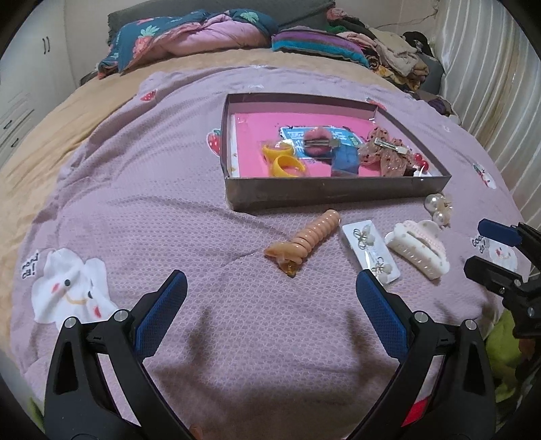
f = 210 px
Comparing the earring card at column 370, row 249 and the pearl clip at column 438, row 208, the more distant object is the pearl clip.
The pink pompom clip at column 318, row 142 and the purple quilt at column 169, row 203 are 18.1 centimeters apart.
Of the pink pompom clip at column 318, row 142 and the dark shallow box at column 325, row 195, the one with the larger depth is the pink pompom clip.
In camera coordinates, the dotted bow clip at column 385, row 152 has a depth of 22.9 centimeters.
The picture puts the purple quilt at column 169, row 203 at a depth of 18.8 centimeters.
Of the spot at pixel column 263, row 192 and the spot at pixel column 280, row 301, the one with the larger depth is the spot at pixel column 263, row 192.
From the lens, the spot at pixel column 359, row 277 is about 10.6 centimeters away.
